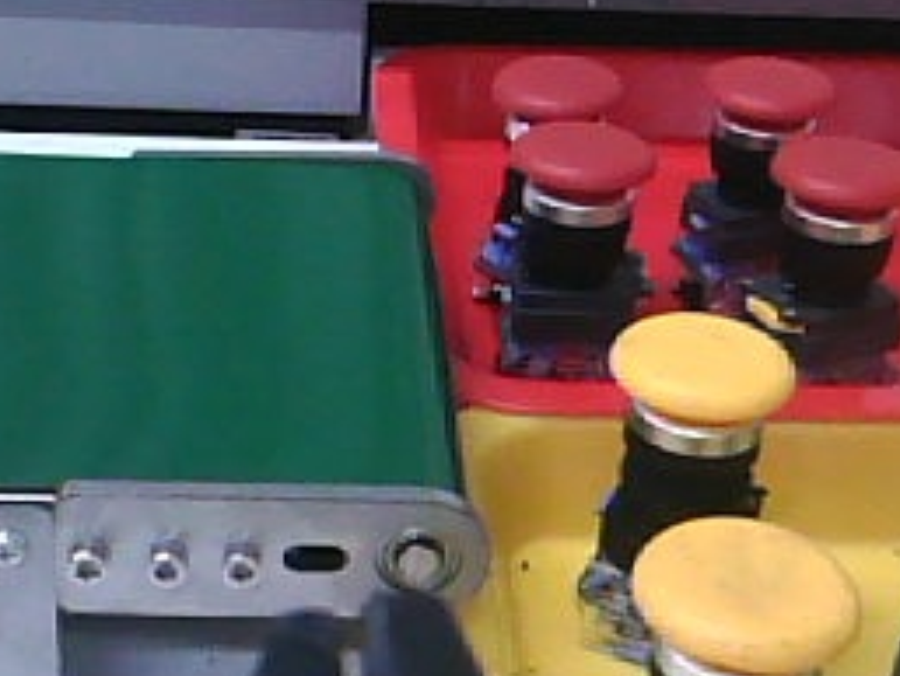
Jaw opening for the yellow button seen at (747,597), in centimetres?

3.7 centimetres

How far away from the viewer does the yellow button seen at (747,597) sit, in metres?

0.290 metres

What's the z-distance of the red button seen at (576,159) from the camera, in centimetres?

44.5 centimetres

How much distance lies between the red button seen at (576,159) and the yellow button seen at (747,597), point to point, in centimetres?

17.6 centimetres

